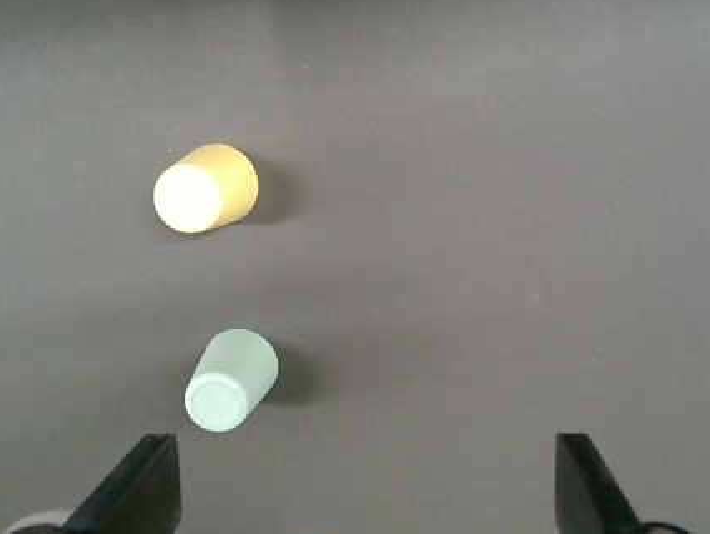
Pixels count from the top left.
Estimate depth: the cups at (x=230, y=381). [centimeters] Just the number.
56.4
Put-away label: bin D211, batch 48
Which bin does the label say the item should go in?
D211
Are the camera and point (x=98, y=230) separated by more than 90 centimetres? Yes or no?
no
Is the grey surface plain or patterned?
Plain
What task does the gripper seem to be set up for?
Picking up cups
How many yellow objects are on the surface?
One
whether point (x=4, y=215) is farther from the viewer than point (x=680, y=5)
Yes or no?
yes
